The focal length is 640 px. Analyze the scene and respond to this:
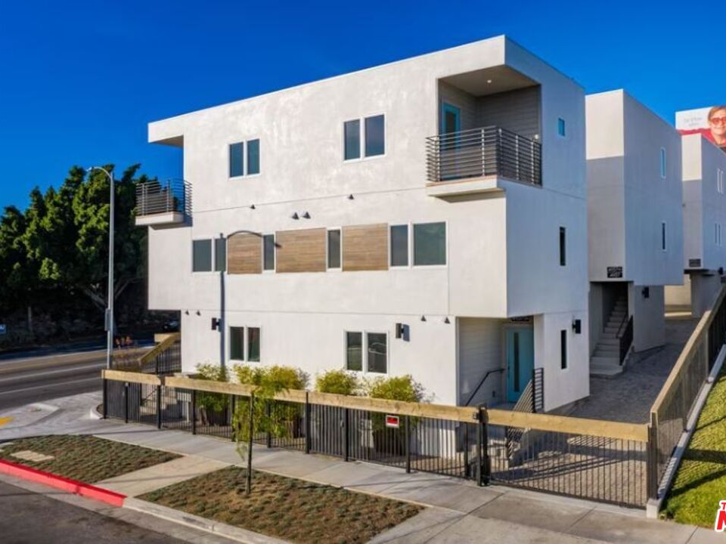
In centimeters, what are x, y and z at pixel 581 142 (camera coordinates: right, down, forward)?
(674, -401, 1974)

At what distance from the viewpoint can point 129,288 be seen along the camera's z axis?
55.7 m

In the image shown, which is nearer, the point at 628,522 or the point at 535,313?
the point at 628,522

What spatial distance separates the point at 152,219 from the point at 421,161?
11.4 m

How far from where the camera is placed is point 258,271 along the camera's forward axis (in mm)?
21313

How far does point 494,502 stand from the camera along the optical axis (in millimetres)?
11849

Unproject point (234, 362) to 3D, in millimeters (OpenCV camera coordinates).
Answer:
(-4349, 3068, 21941)

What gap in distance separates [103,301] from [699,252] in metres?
40.7

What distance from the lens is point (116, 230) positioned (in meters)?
47.7

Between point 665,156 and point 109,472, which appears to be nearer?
point 109,472

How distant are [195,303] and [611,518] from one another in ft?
53.9

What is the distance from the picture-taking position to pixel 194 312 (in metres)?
23.3

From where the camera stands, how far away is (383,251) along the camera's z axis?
18085 mm

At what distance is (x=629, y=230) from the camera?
23.9m

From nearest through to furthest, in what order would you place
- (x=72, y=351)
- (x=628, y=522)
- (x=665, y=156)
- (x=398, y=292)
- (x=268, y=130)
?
(x=628, y=522) → (x=398, y=292) → (x=268, y=130) → (x=665, y=156) → (x=72, y=351)

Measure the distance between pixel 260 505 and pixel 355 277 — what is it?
26.2ft

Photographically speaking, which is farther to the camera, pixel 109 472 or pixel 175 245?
pixel 175 245

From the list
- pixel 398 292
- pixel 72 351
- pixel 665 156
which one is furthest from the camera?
pixel 72 351

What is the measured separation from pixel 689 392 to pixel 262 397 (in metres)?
9.60

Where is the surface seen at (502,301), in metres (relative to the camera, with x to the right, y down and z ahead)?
(3.44, 0.72, 15.79)

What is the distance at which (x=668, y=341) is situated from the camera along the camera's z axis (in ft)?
94.7

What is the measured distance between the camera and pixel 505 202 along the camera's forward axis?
1581cm

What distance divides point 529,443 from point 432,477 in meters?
3.56
